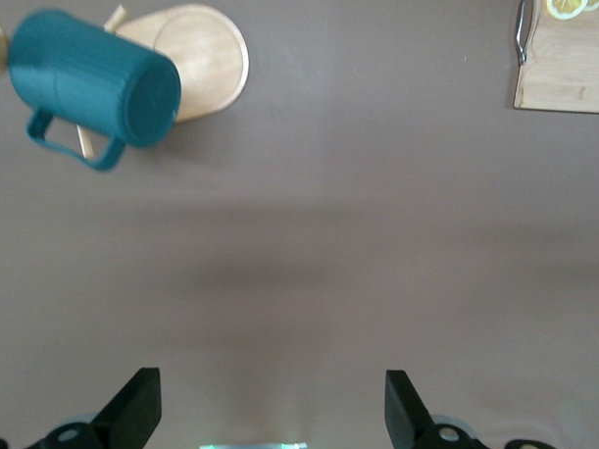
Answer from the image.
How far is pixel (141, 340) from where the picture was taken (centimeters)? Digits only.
61.6
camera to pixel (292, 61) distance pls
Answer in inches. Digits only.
21.0
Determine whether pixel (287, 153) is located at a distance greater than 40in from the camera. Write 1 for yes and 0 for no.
0
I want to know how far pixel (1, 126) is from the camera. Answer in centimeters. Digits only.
51.7
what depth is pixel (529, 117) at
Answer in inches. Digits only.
23.1
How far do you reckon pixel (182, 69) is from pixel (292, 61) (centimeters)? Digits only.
15.0
